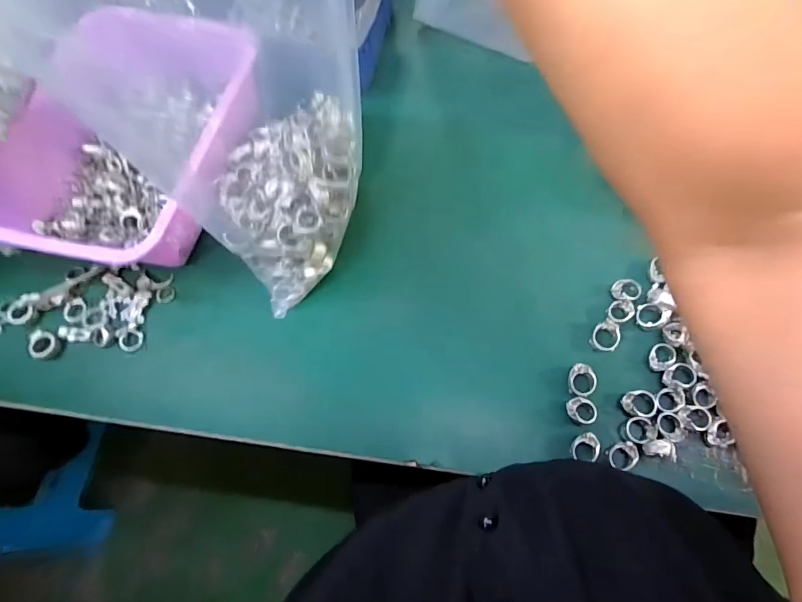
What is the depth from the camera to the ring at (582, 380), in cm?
41.8
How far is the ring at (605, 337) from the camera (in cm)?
43.1
